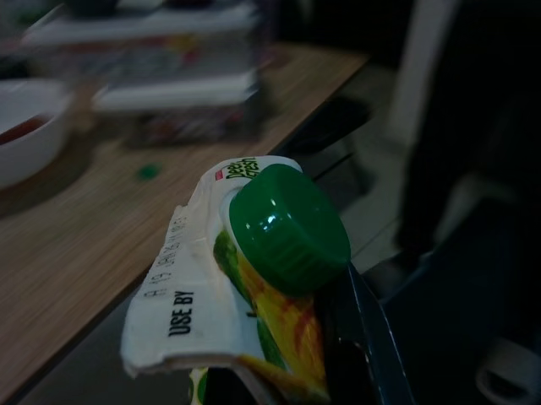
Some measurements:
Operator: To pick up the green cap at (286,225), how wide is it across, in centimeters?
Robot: 2.4
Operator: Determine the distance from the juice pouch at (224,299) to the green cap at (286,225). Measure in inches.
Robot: 0.7
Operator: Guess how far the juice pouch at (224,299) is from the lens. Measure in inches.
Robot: 2.4
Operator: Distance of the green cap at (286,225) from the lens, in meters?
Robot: 0.061
